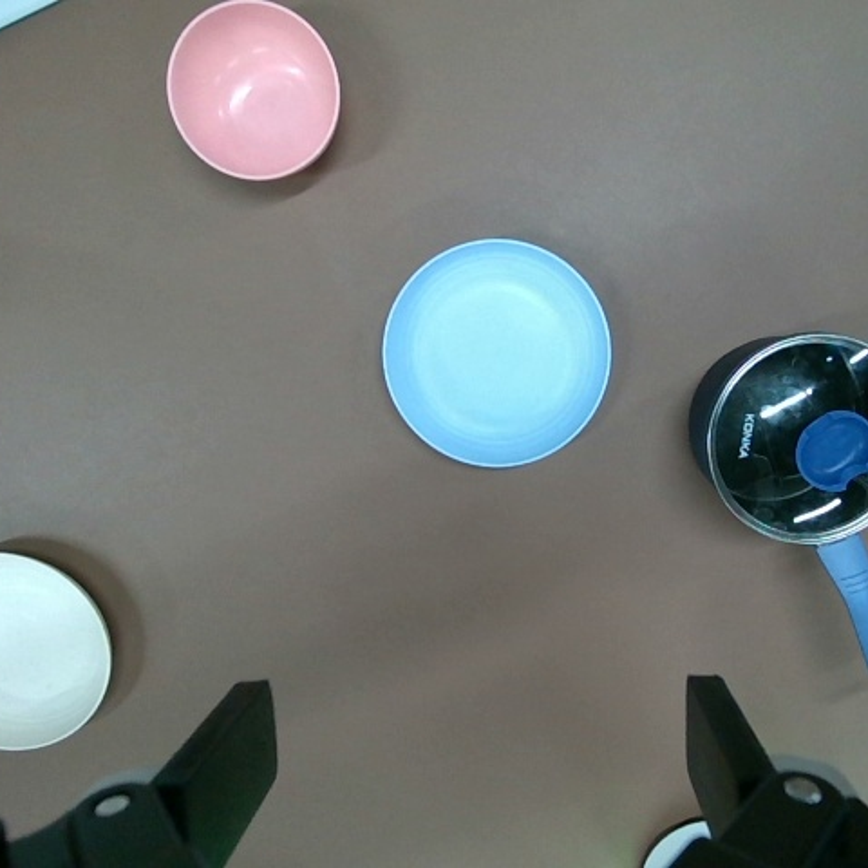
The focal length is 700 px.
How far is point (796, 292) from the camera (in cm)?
62.4
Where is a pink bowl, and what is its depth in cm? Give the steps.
Location: (252, 82)
Endpoints: (167, 90), (339, 90)
Span in the image = 339 - 167 = 172 px
Actual span: about 13.3 cm
Distance = focal length * actual span / span in the image = 700 * 13.3 / 172 = 54.1 cm
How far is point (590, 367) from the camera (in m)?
0.626
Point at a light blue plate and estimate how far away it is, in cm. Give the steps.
Location: (496, 344)
Endpoints: (497, 239), (497, 467)
Span in the image = 467 - 239 = 228 px
Actual span: about 20.0 cm
Distance = focal length * actual span / span in the image = 700 * 20.0 / 228 = 61.4 cm
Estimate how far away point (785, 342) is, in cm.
55.2
